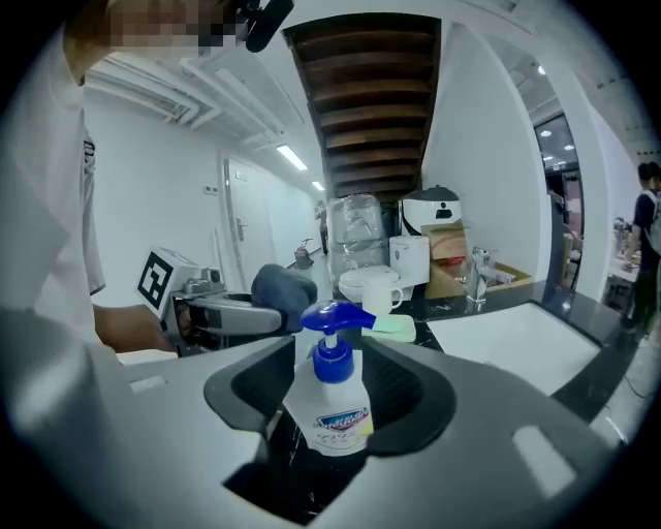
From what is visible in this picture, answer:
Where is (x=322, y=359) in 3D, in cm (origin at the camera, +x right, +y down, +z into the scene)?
(-0.3, 7.0, 10.0)

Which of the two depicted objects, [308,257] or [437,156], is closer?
[437,156]

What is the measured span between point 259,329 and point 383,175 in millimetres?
2340

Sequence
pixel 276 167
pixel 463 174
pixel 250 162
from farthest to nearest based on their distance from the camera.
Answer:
pixel 276 167, pixel 250 162, pixel 463 174

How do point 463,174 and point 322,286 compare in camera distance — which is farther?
point 322,286

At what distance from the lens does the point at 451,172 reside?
119.3cm

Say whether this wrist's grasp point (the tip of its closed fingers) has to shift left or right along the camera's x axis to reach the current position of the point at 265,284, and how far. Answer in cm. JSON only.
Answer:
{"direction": "left", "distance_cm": 5.4}

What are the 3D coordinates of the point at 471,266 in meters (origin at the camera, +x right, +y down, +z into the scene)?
(1.025, 0.041, 0.878)

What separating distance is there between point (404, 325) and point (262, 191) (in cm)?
294.1

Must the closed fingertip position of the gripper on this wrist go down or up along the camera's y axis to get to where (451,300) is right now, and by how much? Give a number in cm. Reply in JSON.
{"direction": "down", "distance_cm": 7.6}

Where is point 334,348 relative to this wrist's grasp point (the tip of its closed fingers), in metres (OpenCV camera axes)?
(0.012, 0.010, -0.004)

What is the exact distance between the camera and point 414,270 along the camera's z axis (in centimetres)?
98.9

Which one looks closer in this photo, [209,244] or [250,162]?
[209,244]

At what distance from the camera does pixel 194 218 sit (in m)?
1.358

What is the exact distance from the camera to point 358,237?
54.59 inches

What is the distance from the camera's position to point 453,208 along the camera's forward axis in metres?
1.091

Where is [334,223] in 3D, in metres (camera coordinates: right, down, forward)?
(0.067, -0.348, 1.459)

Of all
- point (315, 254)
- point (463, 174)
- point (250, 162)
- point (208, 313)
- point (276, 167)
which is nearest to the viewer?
point (208, 313)

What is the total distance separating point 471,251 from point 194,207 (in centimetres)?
267.6

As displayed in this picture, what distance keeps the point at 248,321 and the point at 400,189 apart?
253.7cm

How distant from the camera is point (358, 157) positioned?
174.8 centimetres

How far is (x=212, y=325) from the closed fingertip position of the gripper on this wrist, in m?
0.109

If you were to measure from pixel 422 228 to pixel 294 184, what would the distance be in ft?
11.963

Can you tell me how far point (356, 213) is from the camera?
1352 millimetres

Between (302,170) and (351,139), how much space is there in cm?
224.6

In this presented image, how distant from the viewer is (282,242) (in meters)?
3.169

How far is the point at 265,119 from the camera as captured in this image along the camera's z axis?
1562 mm
